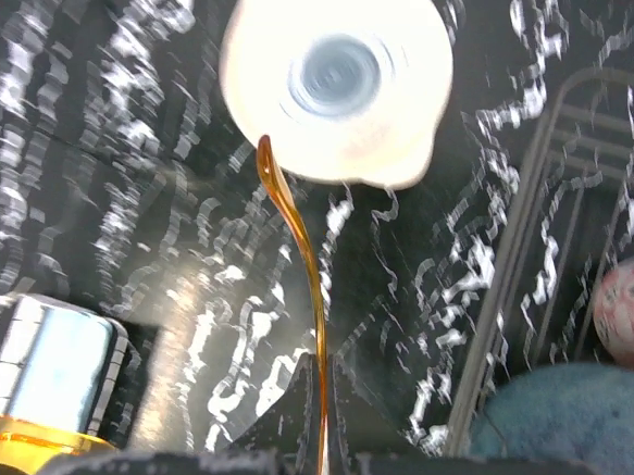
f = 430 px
The picture puts point (524, 186) at a depth of 34.3 centimeters.
The depth at point (54, 60) is 37.0 centimeters.
In camera coordinates, point (13, 339) has a depth of 36.9 centimeters.
In camera coordinates, point (128, 221) has a depth of 37.0 centimeters.
The distance between the lens and point (26, 328) is 35.9 centimeters.
The z-distance from the camera to point (319, 229) is 35.8 centimeters.
The camera sees point (622, 54) at a depth of 33.4 centimeters.
Measured in 3D, the distance from point (128, 221) to point (622, 54) is 43.1 centimeters.
